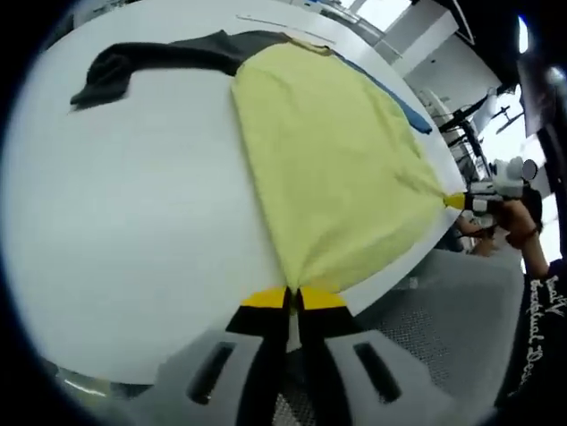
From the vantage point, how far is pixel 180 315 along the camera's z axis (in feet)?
0.31

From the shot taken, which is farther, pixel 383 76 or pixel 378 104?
pixel 383 76

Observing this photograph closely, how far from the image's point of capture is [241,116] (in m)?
0.16

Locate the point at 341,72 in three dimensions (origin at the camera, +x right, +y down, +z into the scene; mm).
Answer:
(108, -270, 276)

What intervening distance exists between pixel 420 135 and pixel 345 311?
1.573 feet

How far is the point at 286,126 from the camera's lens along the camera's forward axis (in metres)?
0.17

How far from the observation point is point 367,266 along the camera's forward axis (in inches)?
6.21

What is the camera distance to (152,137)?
0.397 ft

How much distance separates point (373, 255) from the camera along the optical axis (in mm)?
163

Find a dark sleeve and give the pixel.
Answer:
(149, 61)

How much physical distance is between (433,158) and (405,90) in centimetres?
37.3

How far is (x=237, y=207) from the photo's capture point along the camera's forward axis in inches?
5.23

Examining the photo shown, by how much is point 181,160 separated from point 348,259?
0.16m

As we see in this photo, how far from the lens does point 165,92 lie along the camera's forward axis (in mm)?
136

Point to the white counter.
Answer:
(130, 230)

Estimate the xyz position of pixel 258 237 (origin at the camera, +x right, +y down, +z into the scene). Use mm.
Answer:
(-17, 17, 132)

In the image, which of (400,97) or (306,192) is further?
(400,97)

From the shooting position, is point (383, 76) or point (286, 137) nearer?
point (286, 137)

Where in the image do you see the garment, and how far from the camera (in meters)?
[332,169], 0.177 meters

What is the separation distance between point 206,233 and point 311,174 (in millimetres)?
102
